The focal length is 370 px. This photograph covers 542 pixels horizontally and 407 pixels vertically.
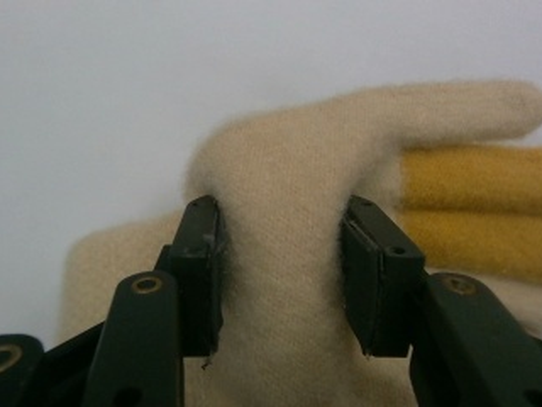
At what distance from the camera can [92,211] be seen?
0.149 m

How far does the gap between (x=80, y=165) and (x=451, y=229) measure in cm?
15.2

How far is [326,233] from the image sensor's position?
0.095 meters

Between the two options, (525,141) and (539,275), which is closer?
(539,275)

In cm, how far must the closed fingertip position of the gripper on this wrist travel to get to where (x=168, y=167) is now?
7.2

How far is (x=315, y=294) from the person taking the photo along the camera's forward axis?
9.2 cm

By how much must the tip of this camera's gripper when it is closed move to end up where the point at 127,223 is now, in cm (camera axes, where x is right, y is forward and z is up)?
(-5.8, 3.0, 0.1)

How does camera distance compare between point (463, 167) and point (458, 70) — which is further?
point (458, 70)

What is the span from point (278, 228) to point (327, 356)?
3.5 centimetres

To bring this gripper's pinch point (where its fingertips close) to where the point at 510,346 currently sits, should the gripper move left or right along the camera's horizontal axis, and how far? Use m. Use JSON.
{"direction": "right", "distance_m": 0.036}

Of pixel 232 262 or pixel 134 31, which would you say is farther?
pixel 134 31

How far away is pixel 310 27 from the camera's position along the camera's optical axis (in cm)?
20.7

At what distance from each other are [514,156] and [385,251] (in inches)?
3.34

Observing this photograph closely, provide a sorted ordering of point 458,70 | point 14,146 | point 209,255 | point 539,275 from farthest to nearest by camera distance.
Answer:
point 458,70 > point 14,146 > point 539,275 > point 209,255

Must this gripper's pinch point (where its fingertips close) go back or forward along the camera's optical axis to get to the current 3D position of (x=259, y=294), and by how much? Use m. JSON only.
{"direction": "back", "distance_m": 0.021}

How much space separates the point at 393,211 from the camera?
0.418ft

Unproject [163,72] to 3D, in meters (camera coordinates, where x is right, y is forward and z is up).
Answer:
(-0.057, 0.190, 0.069)

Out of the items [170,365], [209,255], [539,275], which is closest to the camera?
[170,365]

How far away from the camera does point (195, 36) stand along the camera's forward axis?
204mm

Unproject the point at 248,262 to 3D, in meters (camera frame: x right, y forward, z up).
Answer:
(-0.006, 0.093, -0.015)

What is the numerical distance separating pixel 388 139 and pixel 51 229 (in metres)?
0.134

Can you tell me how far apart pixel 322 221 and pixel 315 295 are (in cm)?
1.9

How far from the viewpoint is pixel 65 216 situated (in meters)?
0.148

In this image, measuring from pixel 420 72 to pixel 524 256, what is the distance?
0.366 ft

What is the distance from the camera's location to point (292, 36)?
8.02 inches

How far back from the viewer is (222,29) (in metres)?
0.207

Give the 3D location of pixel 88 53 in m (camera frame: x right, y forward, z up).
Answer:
(-0.101, 0.196, 0.083)
